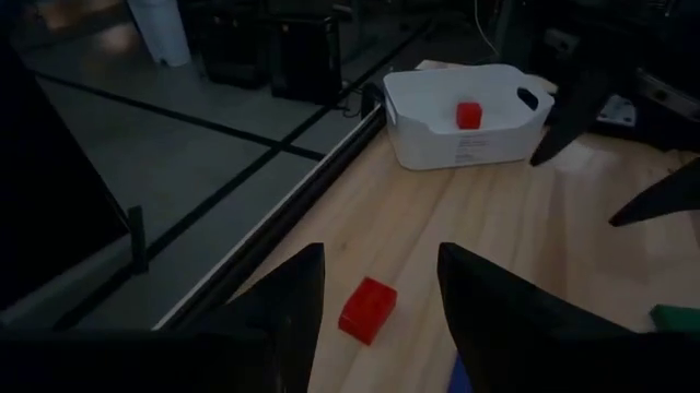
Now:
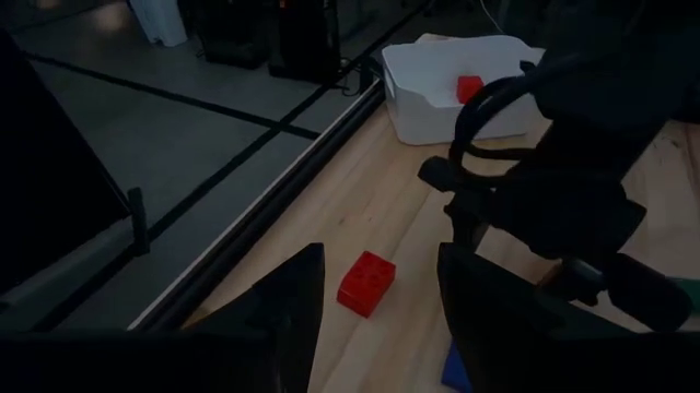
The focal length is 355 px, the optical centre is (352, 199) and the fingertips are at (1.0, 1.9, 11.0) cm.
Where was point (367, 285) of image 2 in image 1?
[368, 311]
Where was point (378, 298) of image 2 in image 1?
[380, 324]
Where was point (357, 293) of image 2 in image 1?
[358, 319]
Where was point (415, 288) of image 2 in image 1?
[416, 315]
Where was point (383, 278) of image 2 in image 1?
[384, 304]
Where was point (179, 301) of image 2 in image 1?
[189, 318]
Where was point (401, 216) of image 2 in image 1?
[403, 242]
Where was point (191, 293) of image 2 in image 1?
[200, 310]
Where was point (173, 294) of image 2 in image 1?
[183, 310]
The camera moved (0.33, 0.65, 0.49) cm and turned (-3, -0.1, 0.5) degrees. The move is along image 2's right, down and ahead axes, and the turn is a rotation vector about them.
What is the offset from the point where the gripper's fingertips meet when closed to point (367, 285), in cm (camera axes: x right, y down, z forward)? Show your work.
In image 1: (368, 311)
Lens distortion: small
With the camera's turn undone = (368, 311) rotated by (3, 0.1, -0.5) degrees = (369, 291)
Disparity in y = 291 − 285 = 6 px, too small to triangulate
Estimated depth ≈ 29.6 cm
Right of the camera = (x − centre x) × depth / focal length = (367 − 352) × 29.6 / 355 = 1.3 cm
Down from the camera = (y − centre y) × depth / focal length = (285 − 199) × 29.6 / 355 = 7.2 cm
From the fingertips = (right, down, depth) − fingertips = (1.3, 7.2, 29.6) − (1.0, 1.9, 11.0) = (0.3, 5.3, 18.6) cm
Between the fingers? no
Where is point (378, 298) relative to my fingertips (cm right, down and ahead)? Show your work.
In image 1: (380, 324)
Lens distortion: small
With the camera's turn undone = (380, 324) rotated by (3, 0.1, -0.5) degrees = (381, 303)
Disparity in y = 303 − 298 = 5 px, too small to triangulate
Estimated depth ≈ 30.1 cm
Right of the camera = (x − centre x) × depth / focal length = (378 − 352) × 30.1 / 355 = 2.2 cm
Down from the camera = (y − centre y) × depth / focal length = (298 − 199) × 30.1 / 355 = 8.4 cm
From the fingertips = (right, down, depth) − fingertips = (2.2, 8.4, 30.1) − (1.0, 1.9, 11.0) = (1.2, 6.5, 19.1) cm
Between the fingers? no
